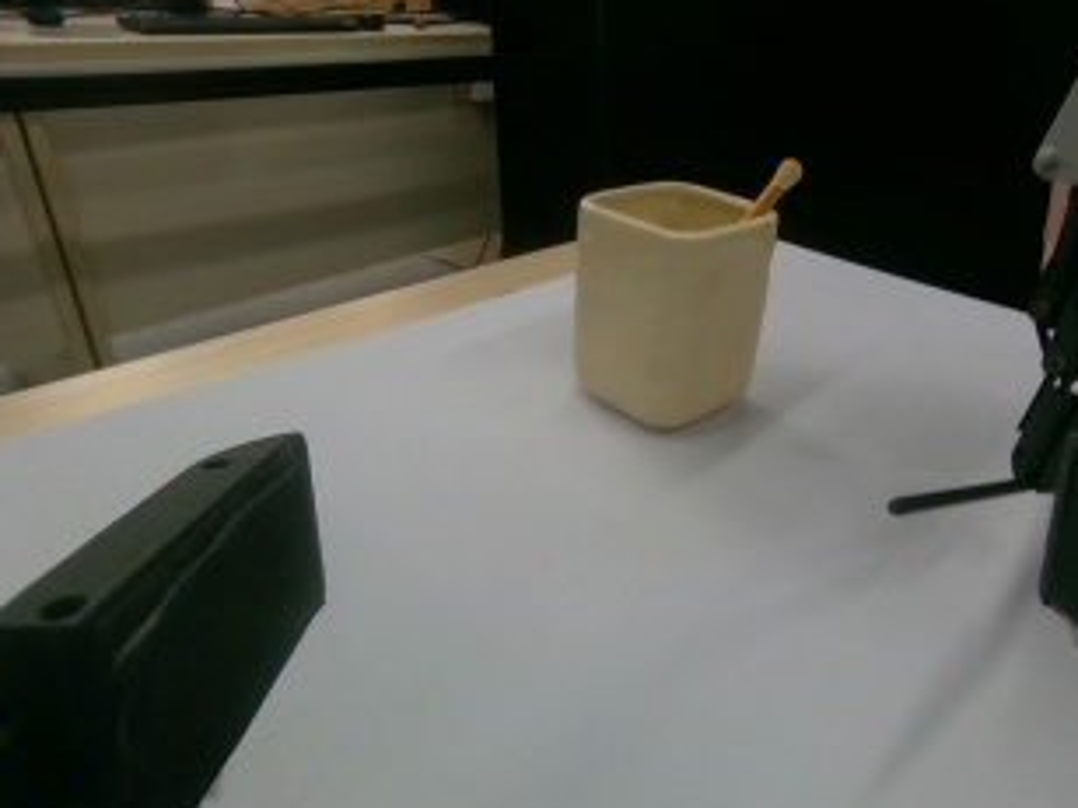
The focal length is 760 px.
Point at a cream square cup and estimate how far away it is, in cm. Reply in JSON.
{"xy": [666, 313], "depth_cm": 36.9}
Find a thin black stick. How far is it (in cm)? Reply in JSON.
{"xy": [953, 498], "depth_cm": 36.6}
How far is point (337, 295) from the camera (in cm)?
170.2
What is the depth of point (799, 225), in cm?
117.7
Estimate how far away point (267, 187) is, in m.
1.500
